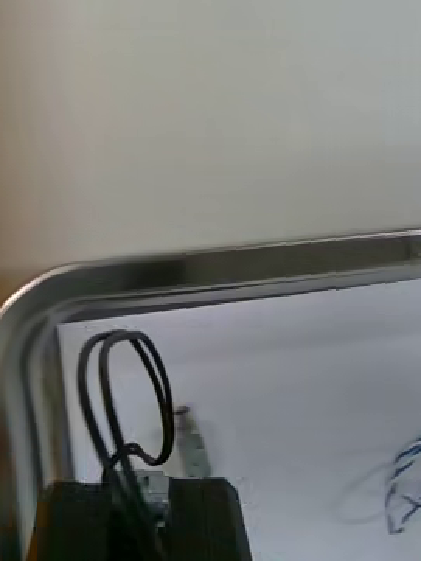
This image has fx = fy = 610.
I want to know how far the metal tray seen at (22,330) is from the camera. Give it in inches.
7.8
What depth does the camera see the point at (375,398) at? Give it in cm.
26.0
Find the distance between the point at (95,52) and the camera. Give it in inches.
8.4
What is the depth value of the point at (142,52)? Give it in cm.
21.7
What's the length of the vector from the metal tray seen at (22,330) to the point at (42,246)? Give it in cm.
3.7
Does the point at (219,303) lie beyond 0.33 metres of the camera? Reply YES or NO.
NO
